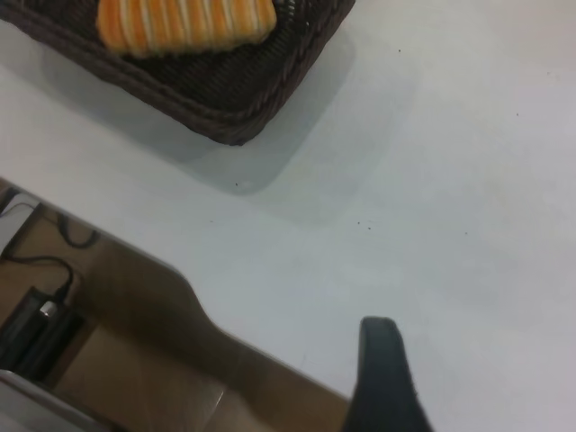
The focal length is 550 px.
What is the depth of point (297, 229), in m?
0.447
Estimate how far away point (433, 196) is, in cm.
46.0
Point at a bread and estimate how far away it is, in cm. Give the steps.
Position in the image: (184, 23)
Edges: (97, 29), (274, 29)
Apparent span = 274 - 97 = 177 px
Real span ≈ 14.6 cm
Depth = focal length * real span / apparent span = 550 * 14.6 / 177 = 45.4 cm
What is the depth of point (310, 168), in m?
0.468
